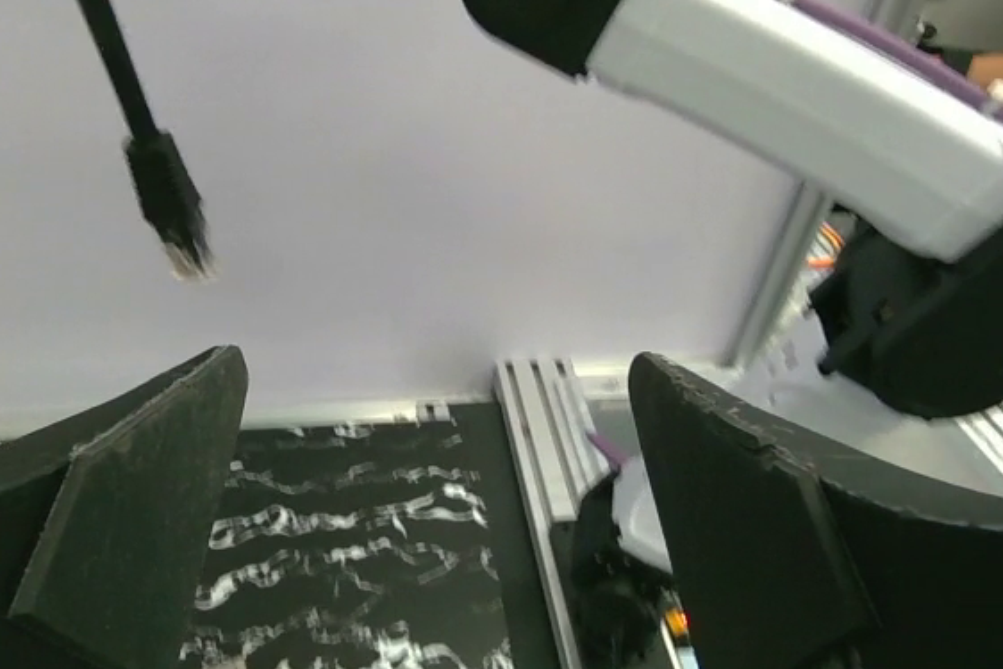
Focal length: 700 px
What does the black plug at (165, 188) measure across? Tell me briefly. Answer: It measures about 14 millimetres.
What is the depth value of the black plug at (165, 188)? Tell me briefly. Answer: The black plug at (165, 188) sits about 166 millimetres away.
